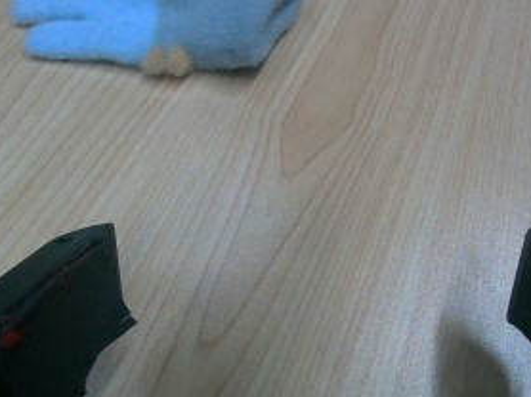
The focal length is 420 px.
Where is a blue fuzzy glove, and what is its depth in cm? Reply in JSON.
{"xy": [170, 37], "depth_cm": 15.6}
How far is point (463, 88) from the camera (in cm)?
15.2
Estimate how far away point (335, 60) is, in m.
0.163
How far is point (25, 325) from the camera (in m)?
0.062
